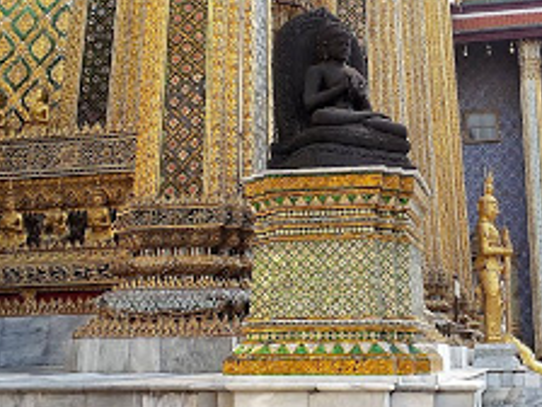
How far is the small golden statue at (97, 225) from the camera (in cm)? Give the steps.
Edge pixels: (98, 206), (98, 244)
Actual size: about 21.3 cm
Size in pixels = 244 - 206 = 38 px
Focal length: about 890 px
Distance from the camera = focal length * actual size / size in pixels = 890 * 21.3 / 38 = 498.9 cm
